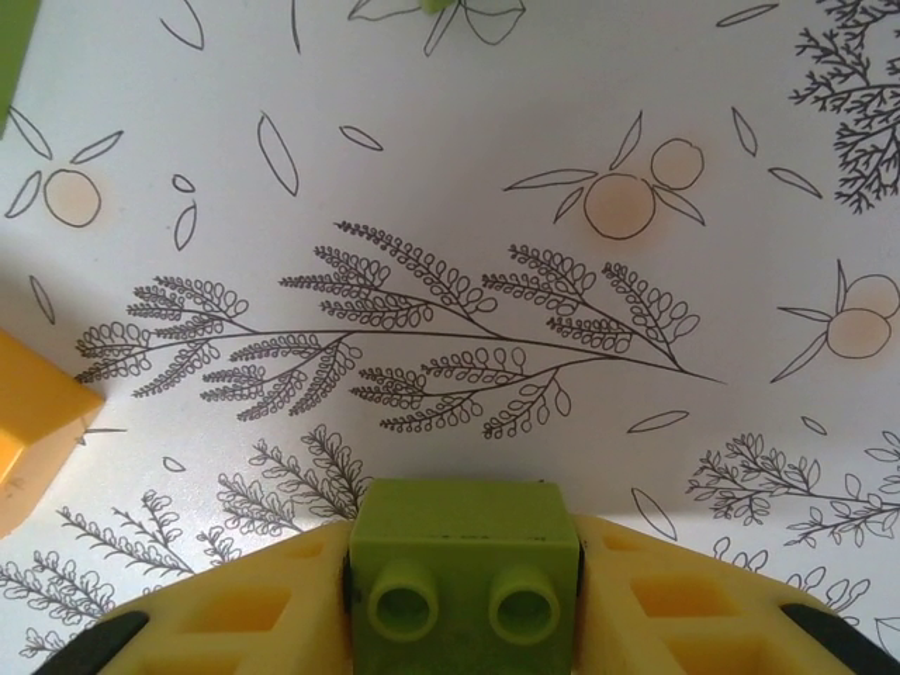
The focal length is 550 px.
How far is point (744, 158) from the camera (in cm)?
8.8
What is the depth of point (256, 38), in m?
0.08
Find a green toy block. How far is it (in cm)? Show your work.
Location: (464, 566)
Endpoints: (352, 577), (577, 577)
Span in pixels = 577 - 352 = 225 px
Real span ≈ 3.2 cm
Depth = focal length · real span / span in pixels = 550 · 3.2 / 225 = 7.8 cm
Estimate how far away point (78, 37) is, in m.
0.08
